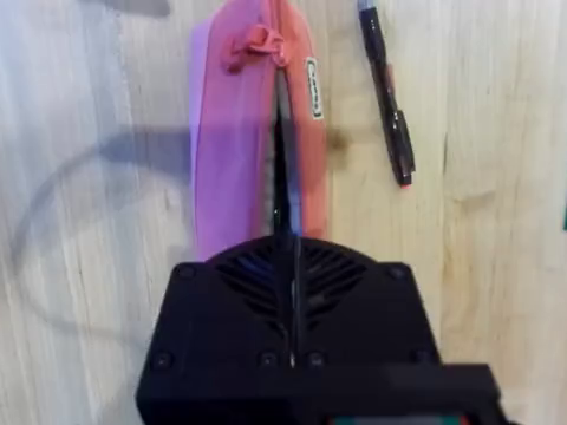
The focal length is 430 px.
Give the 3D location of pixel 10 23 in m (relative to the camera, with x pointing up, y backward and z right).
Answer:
(0.116, -0.263, -0.167)

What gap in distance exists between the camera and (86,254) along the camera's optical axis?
0.302 m

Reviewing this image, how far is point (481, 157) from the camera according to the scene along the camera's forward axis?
338mm

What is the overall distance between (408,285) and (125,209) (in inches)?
8.39

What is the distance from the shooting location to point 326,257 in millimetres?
170

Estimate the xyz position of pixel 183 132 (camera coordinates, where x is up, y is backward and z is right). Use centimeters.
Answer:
(5.5, -29.5, -6.8)

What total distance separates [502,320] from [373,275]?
27.6 cm

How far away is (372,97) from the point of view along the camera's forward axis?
0.312m

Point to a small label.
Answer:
(314, 89)

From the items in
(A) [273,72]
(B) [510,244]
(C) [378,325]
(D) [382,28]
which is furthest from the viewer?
(B) [510,244]

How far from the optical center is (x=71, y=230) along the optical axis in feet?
0.974

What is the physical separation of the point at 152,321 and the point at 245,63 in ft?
0.670

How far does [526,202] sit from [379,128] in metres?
0.145

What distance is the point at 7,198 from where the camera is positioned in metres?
0.285

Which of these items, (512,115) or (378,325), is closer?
(378,325)

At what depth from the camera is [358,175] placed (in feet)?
1.061

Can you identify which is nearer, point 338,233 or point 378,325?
point 378,325

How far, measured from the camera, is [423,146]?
1.074ft
